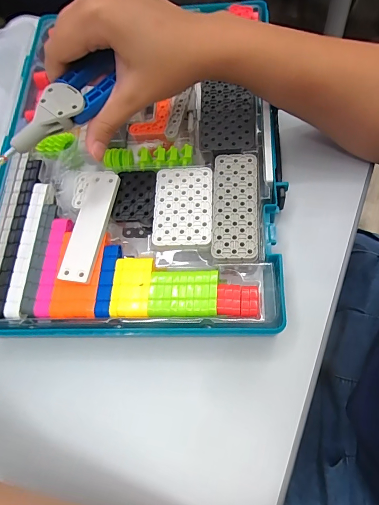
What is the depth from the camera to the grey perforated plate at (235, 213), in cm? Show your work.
Edges: (235, 154), (235, 260)
True span across the view ≈ 9.2 cm
Span in pixels = 260 - 154 = 106 px
Focal length ≈ 330 px
Depth = focal length * true span / span in pixels = 330 * 9.2 / 106 = 28.6 cm
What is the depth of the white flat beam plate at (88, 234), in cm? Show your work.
Edges: (106, 171), (72, 282)
True span across the view ≈ 9.9 cm
Span in pixels = sqrt((106 - 72)^2 + (282 - 171)^2) = 116 px
Depth = focal length * true span / span in pixels = 330 * 9.9 / 116 = 28.2 cm
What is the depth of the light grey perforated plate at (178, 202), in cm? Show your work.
Edges: (182, 167), (182, 246)
True span across the view ≈ 6.9 cm
Span in pixels = 246 - 167 = 79 px
Depth = focal length * true span / span in pixels = 330 * 6.9 / 79 = 28.8 cm
